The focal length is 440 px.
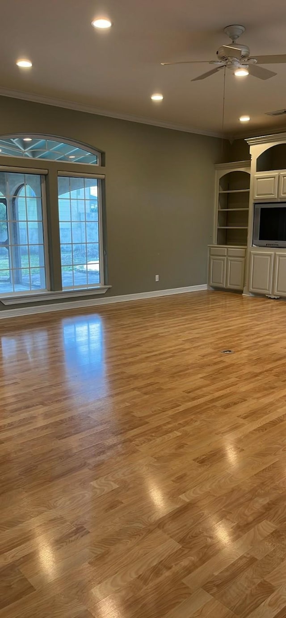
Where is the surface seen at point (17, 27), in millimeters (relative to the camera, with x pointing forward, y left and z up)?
(3648, 1048, 2355)

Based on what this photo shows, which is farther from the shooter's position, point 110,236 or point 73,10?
point 110,236

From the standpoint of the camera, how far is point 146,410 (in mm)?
2975

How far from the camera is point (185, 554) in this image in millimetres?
1676

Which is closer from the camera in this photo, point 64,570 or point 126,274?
point 64,570

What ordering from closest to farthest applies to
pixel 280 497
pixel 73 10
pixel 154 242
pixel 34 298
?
pixel 280 497 → pixel 73 10 → pixel 34 298 → pixel 154 242

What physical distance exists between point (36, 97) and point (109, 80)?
1.23 meters

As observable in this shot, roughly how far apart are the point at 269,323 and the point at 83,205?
129 inches

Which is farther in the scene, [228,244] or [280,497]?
[228,244]

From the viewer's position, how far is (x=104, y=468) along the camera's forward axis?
228 cm

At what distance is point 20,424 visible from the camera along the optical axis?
279 cm

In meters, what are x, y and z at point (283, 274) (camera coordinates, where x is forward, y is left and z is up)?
(7.12, -2.29, 0.56)

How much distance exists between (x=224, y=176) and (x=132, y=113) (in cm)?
256

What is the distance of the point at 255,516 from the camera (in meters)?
1.91

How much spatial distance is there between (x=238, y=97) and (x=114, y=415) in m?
4.71

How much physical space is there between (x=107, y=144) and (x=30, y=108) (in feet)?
4.35

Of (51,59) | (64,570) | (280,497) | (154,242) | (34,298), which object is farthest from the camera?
(154,242)

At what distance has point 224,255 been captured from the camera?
325 inches

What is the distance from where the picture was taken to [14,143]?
5.78 metres

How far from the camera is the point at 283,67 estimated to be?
448 cm

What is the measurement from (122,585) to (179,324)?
4.10 m

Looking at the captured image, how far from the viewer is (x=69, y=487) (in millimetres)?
2111

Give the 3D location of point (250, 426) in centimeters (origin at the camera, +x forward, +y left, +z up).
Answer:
(275, -68, -74)
